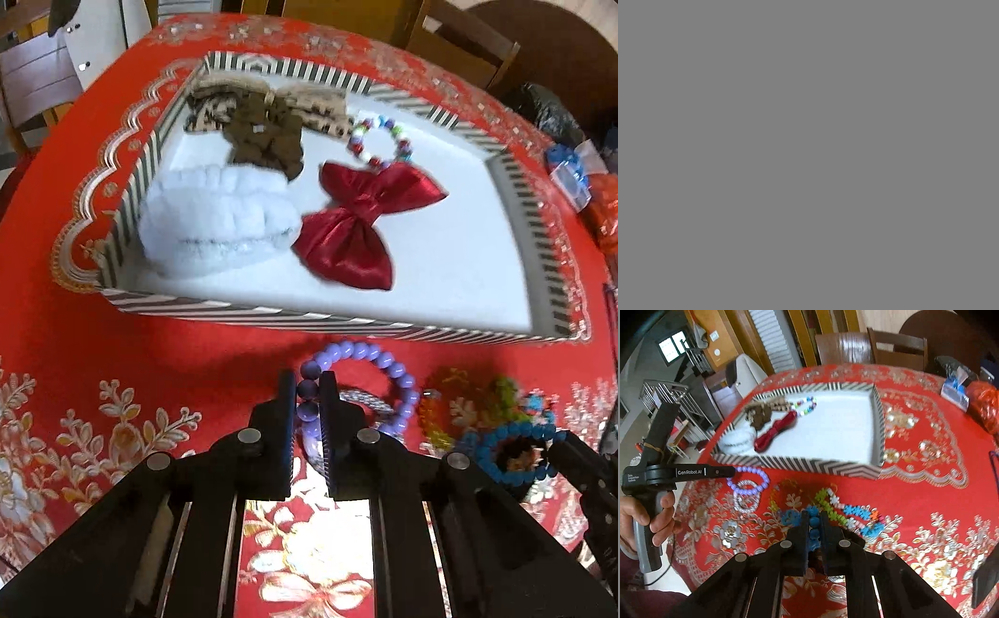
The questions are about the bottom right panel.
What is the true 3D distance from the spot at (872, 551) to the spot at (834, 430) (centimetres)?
about 20 cm
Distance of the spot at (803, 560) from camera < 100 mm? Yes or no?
yes
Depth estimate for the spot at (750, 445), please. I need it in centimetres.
about 27 cm
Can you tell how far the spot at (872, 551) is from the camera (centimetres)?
about 14 cm
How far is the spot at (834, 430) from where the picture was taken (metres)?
about 0.25 m
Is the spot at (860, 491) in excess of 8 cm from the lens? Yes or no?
yes
